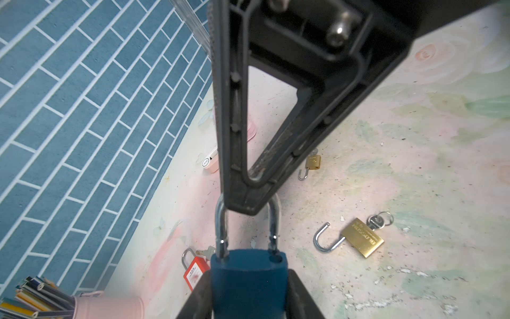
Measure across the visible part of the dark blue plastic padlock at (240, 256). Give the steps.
Real size ≈ 3.6 cm
Endpoints: (212, 256), (285, 256)
Size in the image = 285 - 212 = 73 px
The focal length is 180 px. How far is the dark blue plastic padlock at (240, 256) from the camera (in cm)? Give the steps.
Distance = focal length × real size / size in the image = 180 × 3.6 / 73 = 8.9 cm
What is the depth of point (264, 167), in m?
0.076
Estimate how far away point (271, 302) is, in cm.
8.2
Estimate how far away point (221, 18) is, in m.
0.049
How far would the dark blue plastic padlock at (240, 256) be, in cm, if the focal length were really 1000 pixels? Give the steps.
Distance = focal length × real size / size in the image = 1000 × 3.6 / 73 = 49.3 cm
